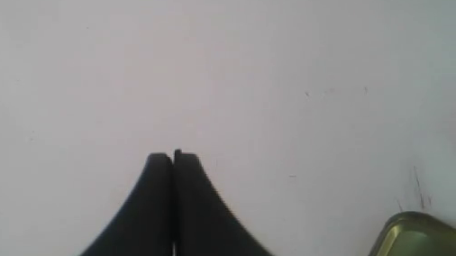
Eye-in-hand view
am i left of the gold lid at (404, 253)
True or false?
True.
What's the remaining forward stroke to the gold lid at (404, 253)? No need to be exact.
15 cm.
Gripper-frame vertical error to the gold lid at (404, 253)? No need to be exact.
Down 16 cm.
